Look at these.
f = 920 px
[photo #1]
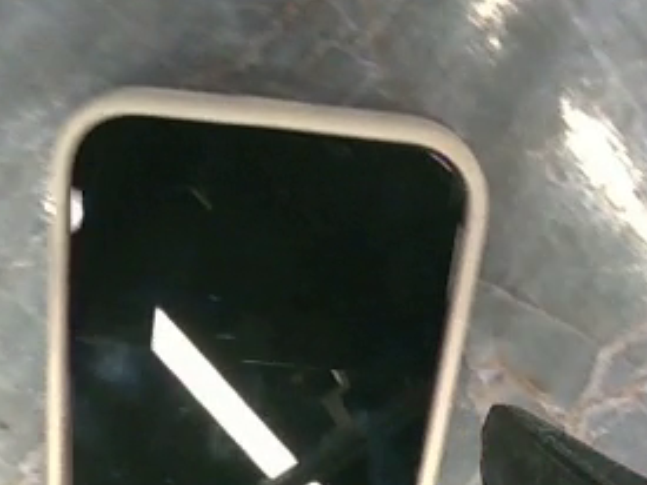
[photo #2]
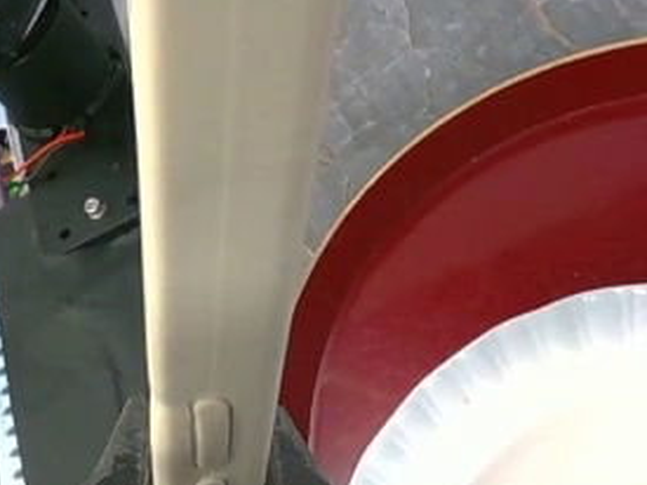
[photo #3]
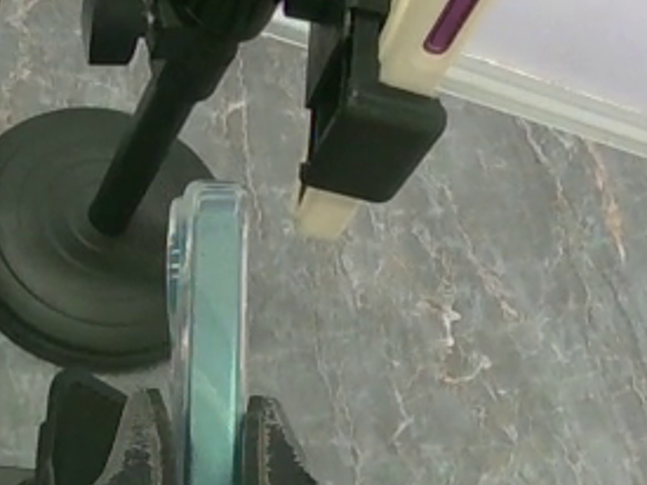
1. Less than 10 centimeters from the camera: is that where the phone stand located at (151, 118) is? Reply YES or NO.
NO
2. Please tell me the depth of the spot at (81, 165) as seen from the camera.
35.9 centimeters
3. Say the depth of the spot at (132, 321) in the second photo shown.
42.3 centimeters
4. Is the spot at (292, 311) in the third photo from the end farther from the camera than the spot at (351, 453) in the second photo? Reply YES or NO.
NO
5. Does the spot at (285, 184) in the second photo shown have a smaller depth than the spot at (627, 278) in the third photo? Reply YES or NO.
YES
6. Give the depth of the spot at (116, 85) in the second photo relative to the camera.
48.7 centimeters
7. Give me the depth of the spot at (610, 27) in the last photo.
54.9 centimeters
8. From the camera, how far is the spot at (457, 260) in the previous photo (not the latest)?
38.5 centimeters
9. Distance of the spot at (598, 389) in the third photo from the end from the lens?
18.0 centimeters
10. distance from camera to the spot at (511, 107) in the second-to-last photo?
39.3 centimeters
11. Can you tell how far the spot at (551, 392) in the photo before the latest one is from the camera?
30.0 centimeters
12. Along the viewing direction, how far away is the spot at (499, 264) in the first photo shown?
17.3 centimeters
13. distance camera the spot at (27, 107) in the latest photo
38.3 centimeters
